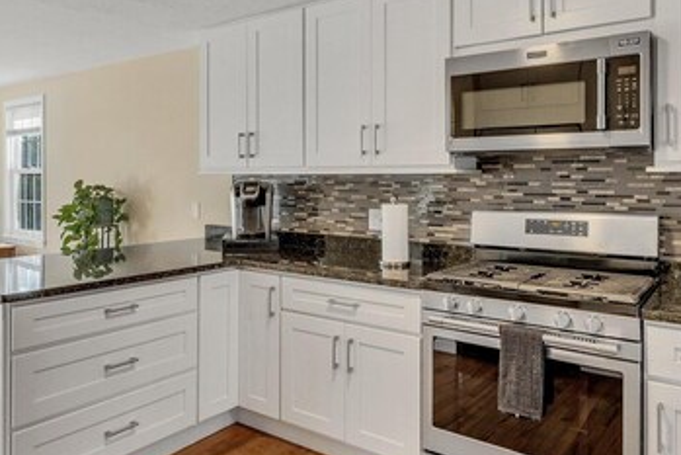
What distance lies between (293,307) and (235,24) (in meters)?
1.71

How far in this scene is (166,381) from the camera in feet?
9.08

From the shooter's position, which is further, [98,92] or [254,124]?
[98,92]

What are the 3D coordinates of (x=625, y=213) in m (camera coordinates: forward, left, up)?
(2.62, -1.18, 0.07)

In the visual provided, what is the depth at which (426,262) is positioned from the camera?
2987 millimetres

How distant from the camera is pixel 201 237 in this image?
410 cm

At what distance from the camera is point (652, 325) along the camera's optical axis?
2074 mm

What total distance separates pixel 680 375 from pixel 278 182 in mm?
2304

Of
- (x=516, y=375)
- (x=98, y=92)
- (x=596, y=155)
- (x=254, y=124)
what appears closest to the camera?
(x=516, y=375)

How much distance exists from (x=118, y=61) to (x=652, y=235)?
3.93m

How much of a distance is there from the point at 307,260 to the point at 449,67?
1.16m

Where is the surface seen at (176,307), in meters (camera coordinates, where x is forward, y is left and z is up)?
(2.78, 0.79, -0.38)

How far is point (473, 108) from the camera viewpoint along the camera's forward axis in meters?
2.58

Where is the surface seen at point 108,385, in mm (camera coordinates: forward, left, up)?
(2488, 1000, -672)

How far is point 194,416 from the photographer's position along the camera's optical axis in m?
2.92

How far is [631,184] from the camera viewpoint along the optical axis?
262 centimetres

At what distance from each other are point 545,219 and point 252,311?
1479mm

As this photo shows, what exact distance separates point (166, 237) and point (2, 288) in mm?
2249

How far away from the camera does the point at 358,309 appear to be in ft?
8.84

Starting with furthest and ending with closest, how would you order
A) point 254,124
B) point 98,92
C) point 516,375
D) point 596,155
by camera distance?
point 98,92, point 254,124, point 596,155, point 516,375

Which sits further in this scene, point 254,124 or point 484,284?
point 254,124

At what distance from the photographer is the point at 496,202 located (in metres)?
2.92
